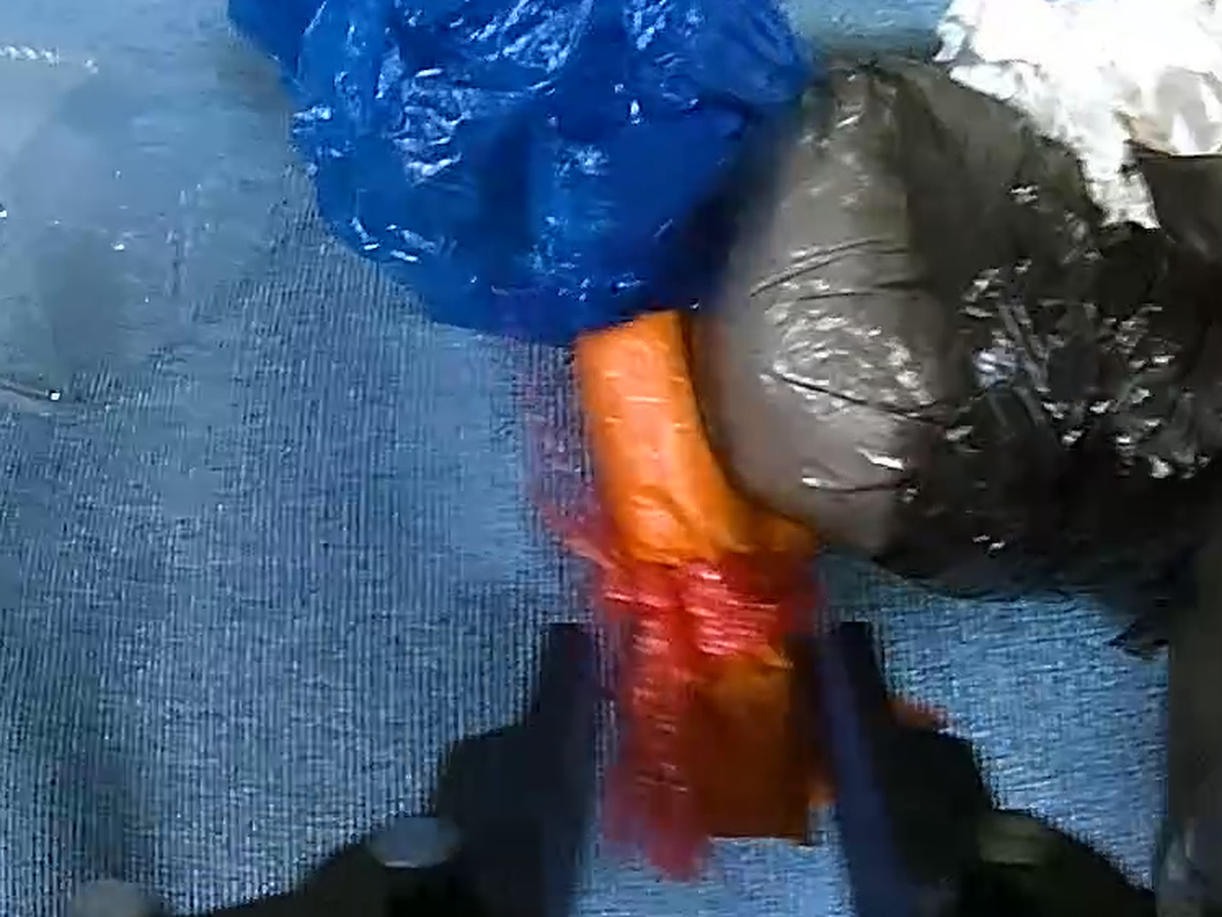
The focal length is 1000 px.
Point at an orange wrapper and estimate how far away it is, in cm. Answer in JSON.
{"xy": [684, 487], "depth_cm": 12.0}
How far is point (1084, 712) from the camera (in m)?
0.13
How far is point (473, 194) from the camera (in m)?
0.11
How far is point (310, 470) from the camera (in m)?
0.14
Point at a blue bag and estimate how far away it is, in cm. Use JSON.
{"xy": [504, 95], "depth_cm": 10.1}
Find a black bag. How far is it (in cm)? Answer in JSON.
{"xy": [1190, 389], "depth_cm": 8.4}
